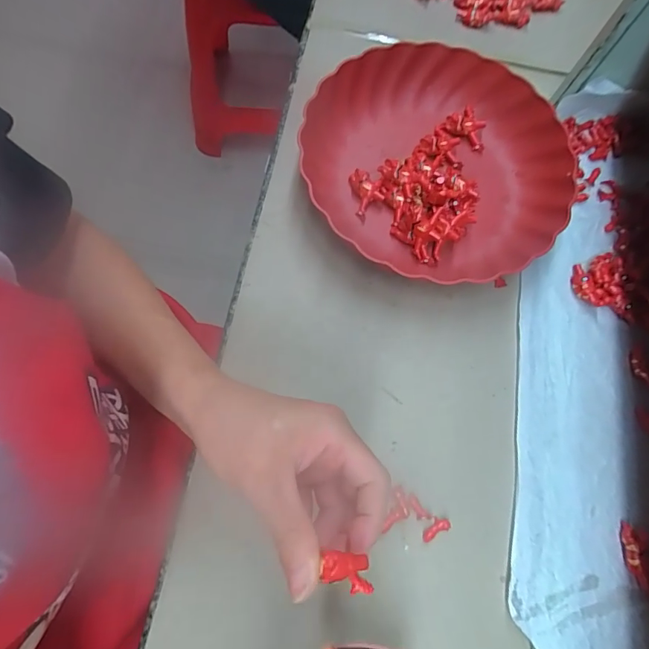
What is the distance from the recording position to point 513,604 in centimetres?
31.0

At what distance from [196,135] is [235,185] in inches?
6.63

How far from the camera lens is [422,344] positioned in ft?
1.211

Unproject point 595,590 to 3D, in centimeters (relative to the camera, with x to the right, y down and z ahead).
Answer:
(19.6, 19.2, 30.9)

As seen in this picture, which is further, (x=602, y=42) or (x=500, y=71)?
(x=500, y=71)

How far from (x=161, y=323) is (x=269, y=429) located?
0.107 meters

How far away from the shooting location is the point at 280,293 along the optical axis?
37.7 cm

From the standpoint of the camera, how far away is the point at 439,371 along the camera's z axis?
1.193 feet

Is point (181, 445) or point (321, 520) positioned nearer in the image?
point (321, 520)

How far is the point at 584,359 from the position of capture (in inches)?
14.25

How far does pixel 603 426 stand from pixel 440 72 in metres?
0.361

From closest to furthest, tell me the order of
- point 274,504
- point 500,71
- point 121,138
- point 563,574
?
point 274,504
point 563,574
point 500,71
point 121,138

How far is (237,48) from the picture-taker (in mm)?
1366

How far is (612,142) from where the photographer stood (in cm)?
41.5

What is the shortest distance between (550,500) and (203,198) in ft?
4.164

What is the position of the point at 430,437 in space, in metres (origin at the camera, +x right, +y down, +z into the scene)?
(0.086, 0.092, 0.347)

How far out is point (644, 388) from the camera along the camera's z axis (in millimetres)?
351

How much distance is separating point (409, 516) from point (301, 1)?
0.892 meters

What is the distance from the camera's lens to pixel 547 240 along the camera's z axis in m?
0.359

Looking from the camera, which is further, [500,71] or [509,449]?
[500,71]

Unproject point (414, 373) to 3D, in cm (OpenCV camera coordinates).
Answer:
(7.7, 4.2, 36.2)

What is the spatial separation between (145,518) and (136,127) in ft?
4.231

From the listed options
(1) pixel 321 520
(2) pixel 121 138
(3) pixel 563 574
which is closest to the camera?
(1) pixel 321 520
